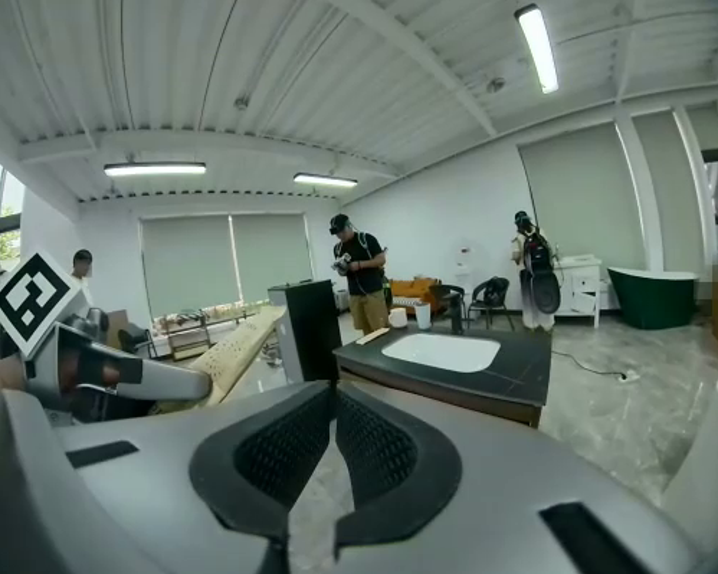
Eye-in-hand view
[request] Depth estimate for the spot at (295,156), please. Say it as you would aloud.
[reply] Eight feet
[request] Estimate, in the real 3D scene, the distance from the spot at (295,156) to the spot at (170,205). Say it as you would aloud.
[reply] Eight feet
[request] Can you tell if the spot at (170,205) is more than 20 feet away from the camera? (Y/N)
[reply] N
[request] Estimate the distance from the camera to the spot at (420,209). Say it as you would aloud.
[reply] Twelve feet
[request] From this vantage point, how far off is the spot at (321,161)? Say it as you would aloud.
[reply] Nine feet
